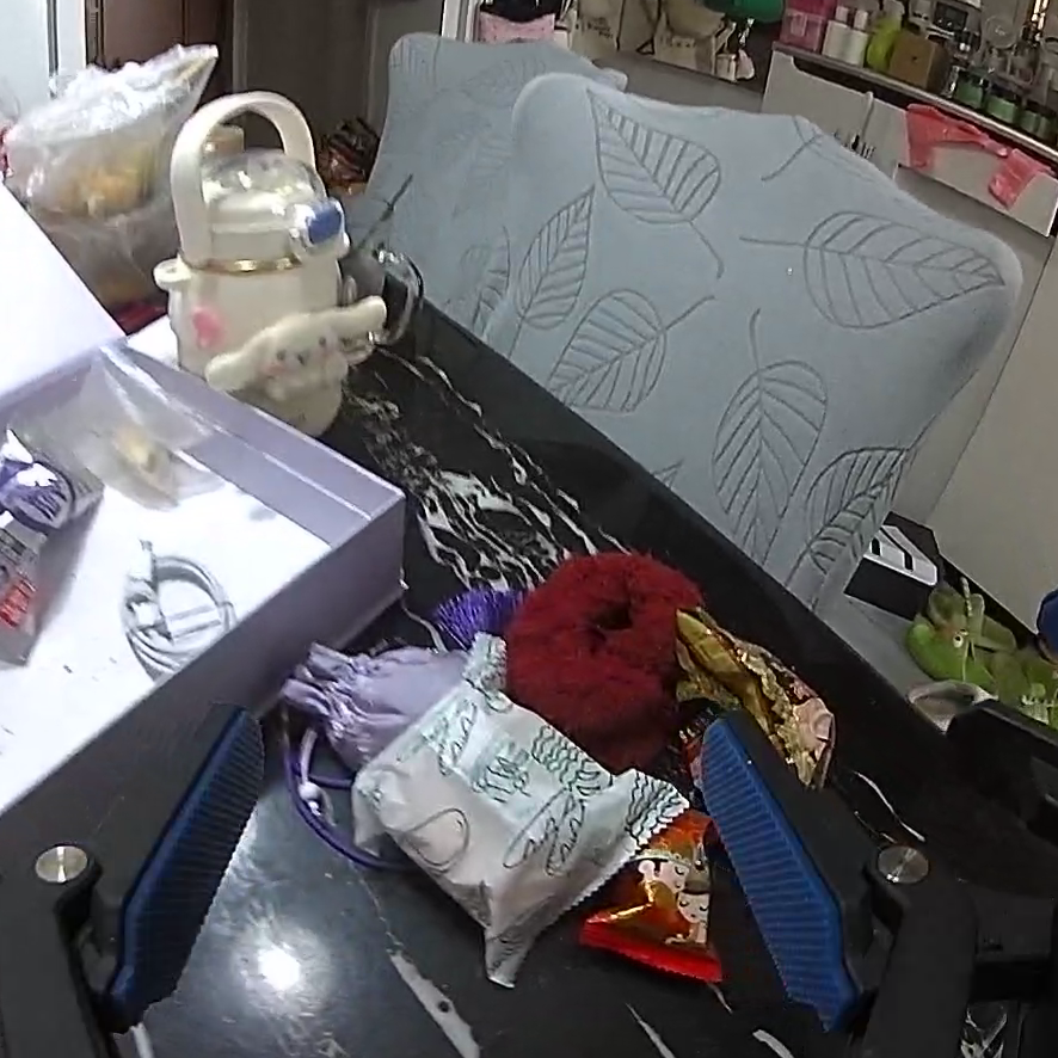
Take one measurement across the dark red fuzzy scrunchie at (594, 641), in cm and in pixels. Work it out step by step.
Physical span ≈ 6.9 cm
Opposite edges: (505, 637), (678, 675)
Span in pixels = √((678 − 505)² + (675 − 637)²) = 177 px
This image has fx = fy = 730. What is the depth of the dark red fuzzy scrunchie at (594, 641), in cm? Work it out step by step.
Depth = focal length × physical span / span in pixels = 730 × 6.9 / 177 = 28.5 cm
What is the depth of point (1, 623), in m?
0.278
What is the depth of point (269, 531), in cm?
36.2
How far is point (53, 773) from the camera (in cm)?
19.2
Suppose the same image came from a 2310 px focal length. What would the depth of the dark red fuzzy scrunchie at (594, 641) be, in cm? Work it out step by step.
Depth = focal length × physical span / span in pixels = 2310 × 6.9 / 177 = 90.1 cm
